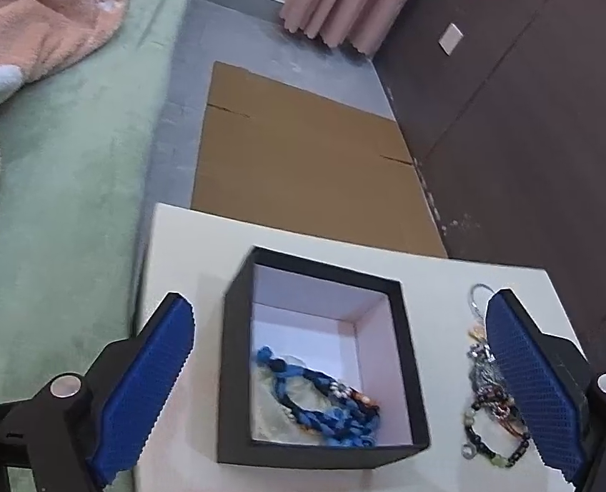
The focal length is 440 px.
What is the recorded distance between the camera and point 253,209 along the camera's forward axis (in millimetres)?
993

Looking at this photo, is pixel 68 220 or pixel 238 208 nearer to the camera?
pixel 68 220

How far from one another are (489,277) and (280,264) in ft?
0.888

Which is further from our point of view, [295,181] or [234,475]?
[295,181]

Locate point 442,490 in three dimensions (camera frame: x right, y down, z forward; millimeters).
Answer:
(94, 179, 268)

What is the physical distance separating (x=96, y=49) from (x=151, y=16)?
0.119 metres

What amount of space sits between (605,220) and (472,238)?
40.3 centimetres

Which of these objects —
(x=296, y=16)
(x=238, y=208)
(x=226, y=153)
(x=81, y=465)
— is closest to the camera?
(x=81, y=465)

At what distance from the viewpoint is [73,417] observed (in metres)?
0.072

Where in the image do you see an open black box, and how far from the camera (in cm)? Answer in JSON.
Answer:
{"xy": [319, 458], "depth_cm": 22.0}

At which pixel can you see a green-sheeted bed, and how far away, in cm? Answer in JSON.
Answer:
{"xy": [80, 166], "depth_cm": 30.9}

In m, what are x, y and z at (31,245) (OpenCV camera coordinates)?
(-0.180, 0.006, 0.252)

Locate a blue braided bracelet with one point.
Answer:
(319,398)

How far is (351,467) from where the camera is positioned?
0.819ft

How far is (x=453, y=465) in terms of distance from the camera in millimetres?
285

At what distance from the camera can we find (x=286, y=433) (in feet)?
0.776

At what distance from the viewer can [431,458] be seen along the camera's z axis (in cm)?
28.3

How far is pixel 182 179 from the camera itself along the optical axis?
0.954 m

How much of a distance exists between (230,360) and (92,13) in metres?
0.396

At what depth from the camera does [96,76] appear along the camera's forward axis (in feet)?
1.229
